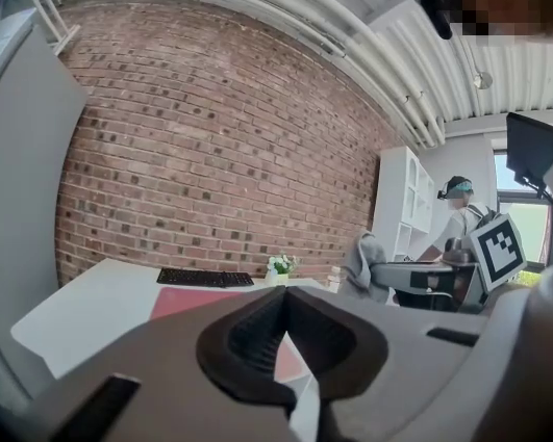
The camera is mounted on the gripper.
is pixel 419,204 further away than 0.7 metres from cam yes
